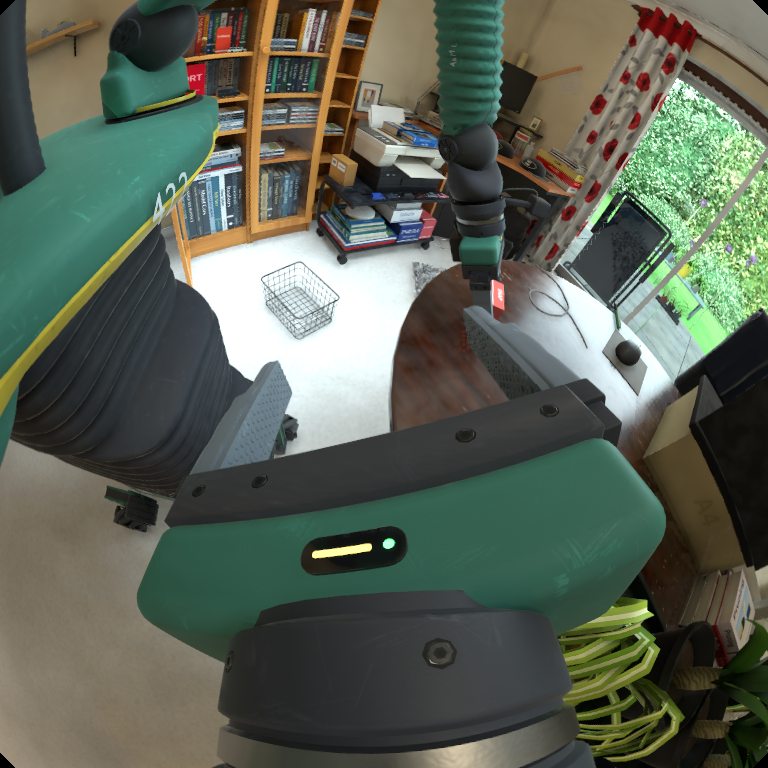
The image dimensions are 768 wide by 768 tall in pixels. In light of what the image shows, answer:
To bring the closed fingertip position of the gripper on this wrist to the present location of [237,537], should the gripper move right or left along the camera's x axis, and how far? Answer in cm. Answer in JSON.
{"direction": "left", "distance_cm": 2.4}

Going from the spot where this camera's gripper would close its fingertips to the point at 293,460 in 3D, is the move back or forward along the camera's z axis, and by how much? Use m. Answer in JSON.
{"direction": "back", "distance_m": 0.108}

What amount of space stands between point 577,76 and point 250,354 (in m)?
2.658

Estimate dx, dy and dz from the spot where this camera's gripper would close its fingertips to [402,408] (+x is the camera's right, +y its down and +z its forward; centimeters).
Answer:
(2.9, 4.8, 20.4)

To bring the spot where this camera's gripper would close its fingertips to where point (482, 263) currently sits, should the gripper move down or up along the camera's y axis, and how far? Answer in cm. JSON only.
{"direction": "up", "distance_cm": 12.9}

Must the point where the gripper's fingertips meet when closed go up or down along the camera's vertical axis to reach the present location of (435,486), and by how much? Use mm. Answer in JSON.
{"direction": "down", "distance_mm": 39}

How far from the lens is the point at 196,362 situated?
1.223 feet

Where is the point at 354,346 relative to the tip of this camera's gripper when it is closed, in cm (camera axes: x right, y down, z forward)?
(-11.9, -14.1, 116.8)

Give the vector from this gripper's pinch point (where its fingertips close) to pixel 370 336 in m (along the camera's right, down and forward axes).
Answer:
(-0.053, -0.191, 1.217)

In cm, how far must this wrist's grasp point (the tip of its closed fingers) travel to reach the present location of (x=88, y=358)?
29.0

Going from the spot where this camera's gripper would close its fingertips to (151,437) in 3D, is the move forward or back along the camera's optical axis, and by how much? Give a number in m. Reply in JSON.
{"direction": "forward", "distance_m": 0.118}

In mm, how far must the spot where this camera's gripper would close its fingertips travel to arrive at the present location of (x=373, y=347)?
1198

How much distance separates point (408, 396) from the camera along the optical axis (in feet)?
1.312

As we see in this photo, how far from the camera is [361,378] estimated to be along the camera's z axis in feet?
4.197

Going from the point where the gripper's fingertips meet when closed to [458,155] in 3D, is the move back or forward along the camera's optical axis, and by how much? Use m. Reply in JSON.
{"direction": "forward", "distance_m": 0.100}

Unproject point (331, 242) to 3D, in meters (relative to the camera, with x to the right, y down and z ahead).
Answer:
(-0.281, -0.757, 1.588)

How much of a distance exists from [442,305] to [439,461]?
1.547ft

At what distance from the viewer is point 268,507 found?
0.210 ft

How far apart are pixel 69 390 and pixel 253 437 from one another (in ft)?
0.836

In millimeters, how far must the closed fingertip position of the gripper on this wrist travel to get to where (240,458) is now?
98
